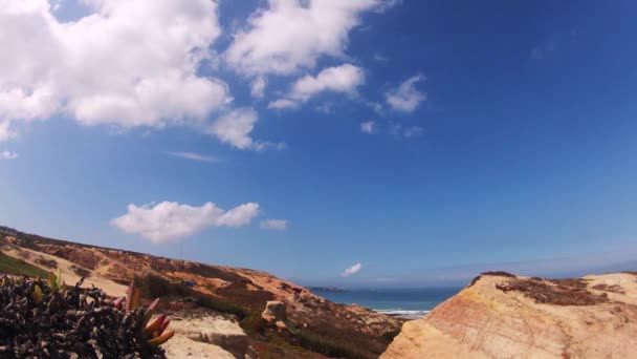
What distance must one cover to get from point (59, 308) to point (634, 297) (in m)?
8.52

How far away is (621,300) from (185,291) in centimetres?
2500

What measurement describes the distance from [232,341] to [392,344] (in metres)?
5.81

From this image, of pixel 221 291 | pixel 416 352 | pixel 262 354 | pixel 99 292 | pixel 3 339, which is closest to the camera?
pixel 3 339

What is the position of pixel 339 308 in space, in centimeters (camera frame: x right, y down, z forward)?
(206, 1234, 4441)

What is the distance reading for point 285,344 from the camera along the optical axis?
20.6 m

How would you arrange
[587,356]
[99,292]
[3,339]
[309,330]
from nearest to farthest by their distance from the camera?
[3,339] → [99,292] → [587,356] → [309,330]

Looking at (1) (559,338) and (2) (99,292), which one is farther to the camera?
(1) (559,338)

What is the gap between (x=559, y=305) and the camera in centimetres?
764

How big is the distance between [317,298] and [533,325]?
4083 centimetres

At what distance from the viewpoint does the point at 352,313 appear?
42.0 metres

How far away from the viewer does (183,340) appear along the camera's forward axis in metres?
11.0

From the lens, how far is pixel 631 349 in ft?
21.4

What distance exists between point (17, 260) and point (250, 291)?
68.5 ft

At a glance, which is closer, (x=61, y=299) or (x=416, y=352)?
(x=61, y=299)

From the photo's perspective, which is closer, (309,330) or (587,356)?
(587,356)

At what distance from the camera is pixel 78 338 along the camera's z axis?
12.6 feet

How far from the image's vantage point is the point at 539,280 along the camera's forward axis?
29.6ft

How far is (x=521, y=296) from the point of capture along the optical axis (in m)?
8.04

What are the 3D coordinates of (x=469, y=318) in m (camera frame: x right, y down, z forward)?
(2.60, 2.38, 7.93)

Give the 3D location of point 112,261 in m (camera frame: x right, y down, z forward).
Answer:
(-20.94, 8.36, 46.97)

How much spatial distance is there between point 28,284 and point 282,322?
2171cm

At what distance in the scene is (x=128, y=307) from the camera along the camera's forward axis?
15.5ft
